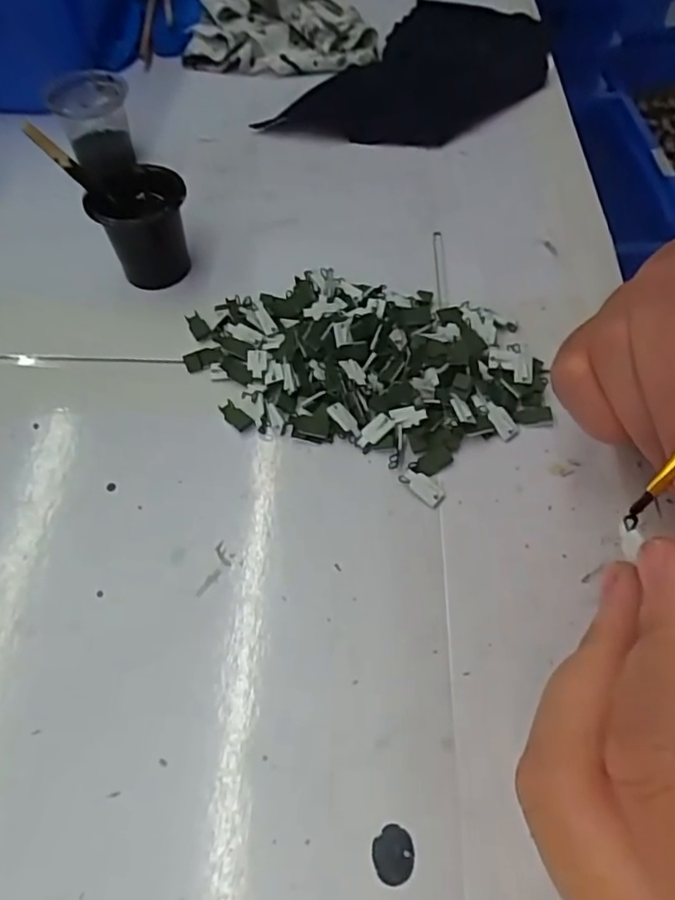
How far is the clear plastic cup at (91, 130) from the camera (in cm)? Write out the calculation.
Edges: (65, 75), (125, 188)
Physical size ≈ 6.1 cm
Size in the image = √((125 - 65)² + (188 - 75)²) = 128 px
Focal length ≈ 610 px
Distance from the camera = focal length × physical size / size in the image = 610 × 6.1 / 128 = 29.1 cm
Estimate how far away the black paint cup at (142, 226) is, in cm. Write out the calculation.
Edges: (145, 163), (145, 290)
Physical size ≈ 5.1 cm
Size in the image = 290 - 163 = 127 px
Distance from the camera = focal length × physical size / size in the image = 610 × 5.1 / 127 = 24.5 cm
